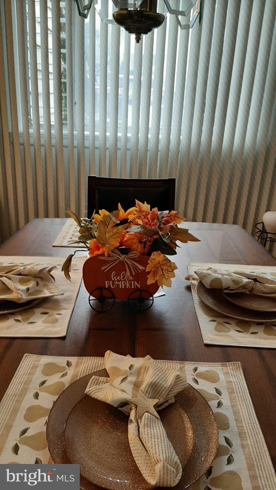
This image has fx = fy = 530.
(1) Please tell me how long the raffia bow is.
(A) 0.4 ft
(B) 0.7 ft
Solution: (A) 0.4 ft
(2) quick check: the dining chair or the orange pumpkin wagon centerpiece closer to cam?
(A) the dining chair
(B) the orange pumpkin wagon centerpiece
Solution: (B) the orange pumpkin wagon centerpiece
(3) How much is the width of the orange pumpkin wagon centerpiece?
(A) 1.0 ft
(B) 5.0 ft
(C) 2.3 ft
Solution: (A) 1.0 ft
